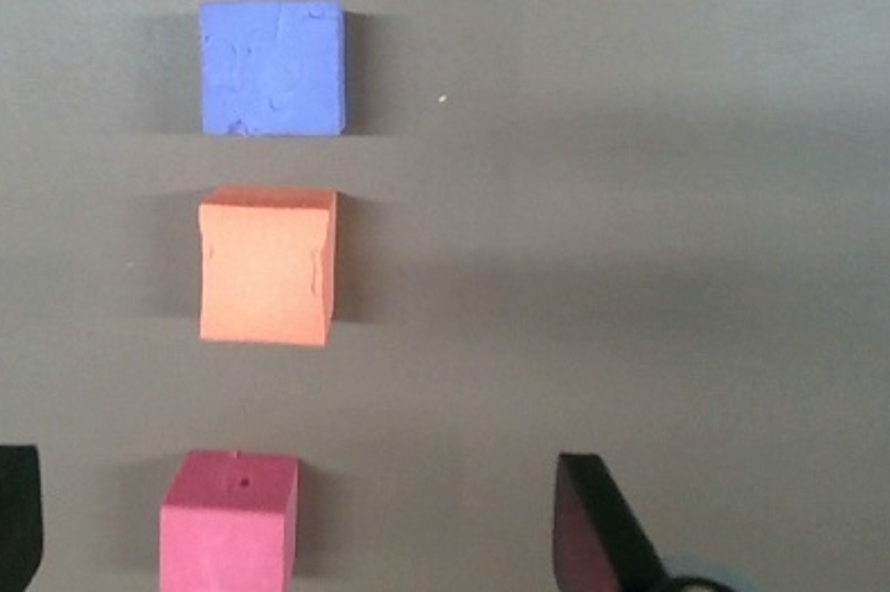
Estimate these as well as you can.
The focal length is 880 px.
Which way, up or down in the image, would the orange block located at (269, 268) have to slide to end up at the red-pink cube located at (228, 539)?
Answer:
Down.
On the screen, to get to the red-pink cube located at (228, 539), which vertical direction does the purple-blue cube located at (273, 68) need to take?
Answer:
Down.
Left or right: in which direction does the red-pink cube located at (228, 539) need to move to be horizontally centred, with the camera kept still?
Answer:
Right.
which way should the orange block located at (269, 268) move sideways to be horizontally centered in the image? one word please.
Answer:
Right.
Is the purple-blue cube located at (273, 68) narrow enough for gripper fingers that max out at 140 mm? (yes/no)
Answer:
Yes.
